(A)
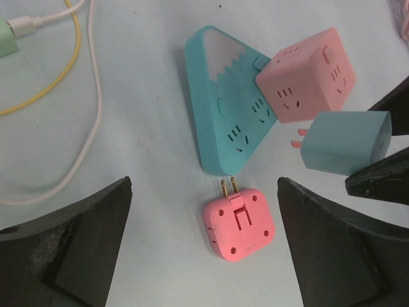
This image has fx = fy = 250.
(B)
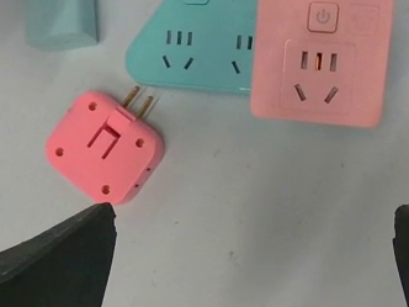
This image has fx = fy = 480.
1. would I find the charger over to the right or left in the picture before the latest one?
right
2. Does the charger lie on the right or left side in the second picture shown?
left
